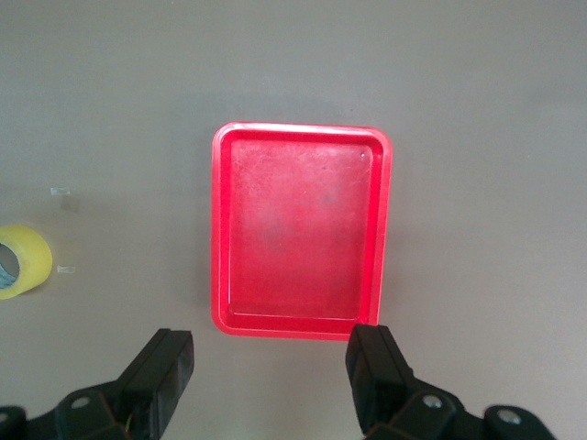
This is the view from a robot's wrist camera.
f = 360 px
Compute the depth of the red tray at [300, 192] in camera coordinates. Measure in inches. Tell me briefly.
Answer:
Looking through the camera, the red tray at [300, 192] is about 22.0 in away.
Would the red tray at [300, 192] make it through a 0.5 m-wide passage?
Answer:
Yes
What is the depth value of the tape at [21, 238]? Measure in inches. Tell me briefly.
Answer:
From the viewpoint of this photo, the tape at [21, 238] is 21.6 in away.
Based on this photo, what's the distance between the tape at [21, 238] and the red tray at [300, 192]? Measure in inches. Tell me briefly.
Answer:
Straight-line distance, the tape at [21, 238] to the red tray at [300, 192]: 17.4 in.
